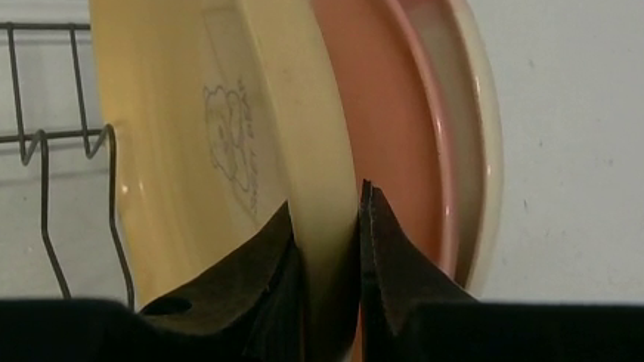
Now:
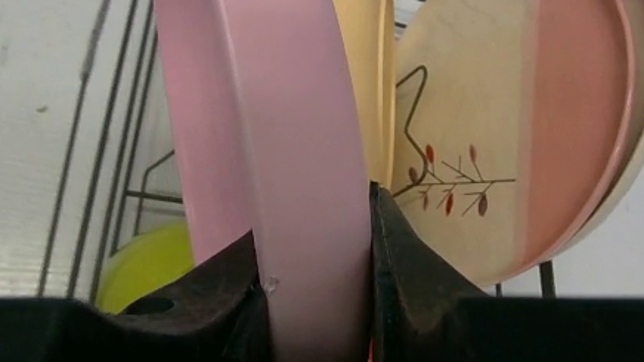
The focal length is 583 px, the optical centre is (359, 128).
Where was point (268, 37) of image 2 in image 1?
moved
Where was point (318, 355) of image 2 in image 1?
moved
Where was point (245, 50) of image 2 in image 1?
moved
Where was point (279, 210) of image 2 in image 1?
moved
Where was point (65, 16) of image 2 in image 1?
out of view
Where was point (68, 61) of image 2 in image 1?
out of view
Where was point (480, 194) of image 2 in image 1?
hidden
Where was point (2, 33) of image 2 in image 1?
out of view
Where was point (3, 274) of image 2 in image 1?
out of view
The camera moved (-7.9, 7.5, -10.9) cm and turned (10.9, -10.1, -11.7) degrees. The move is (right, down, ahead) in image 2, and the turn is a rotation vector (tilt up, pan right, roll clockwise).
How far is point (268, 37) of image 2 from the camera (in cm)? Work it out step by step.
Match in image 1: it moved, so can't triangulate
Estimated depth ~ 8.8 cm
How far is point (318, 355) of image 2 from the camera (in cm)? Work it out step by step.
Match in image 1: it moved, so can't triangulate
Estimated depth ~ 9.2 cm
